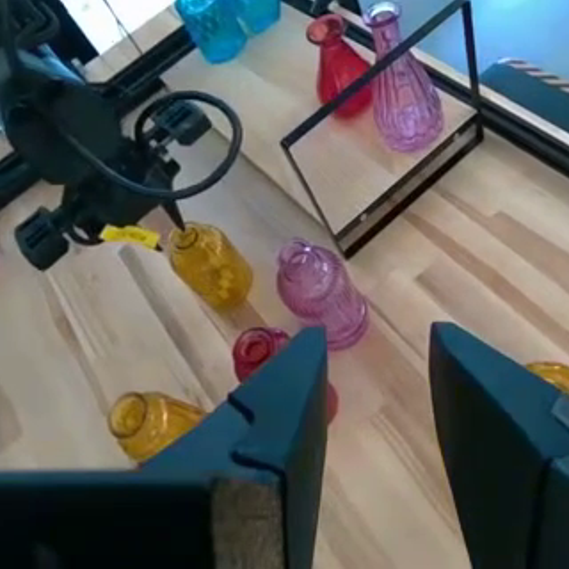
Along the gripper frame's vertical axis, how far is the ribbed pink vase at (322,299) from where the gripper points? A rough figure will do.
It's 0.15 m down in the gripper's frame.
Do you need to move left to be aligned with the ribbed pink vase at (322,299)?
Yes
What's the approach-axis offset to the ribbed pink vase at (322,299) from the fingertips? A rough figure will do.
Something like 0.34 m.
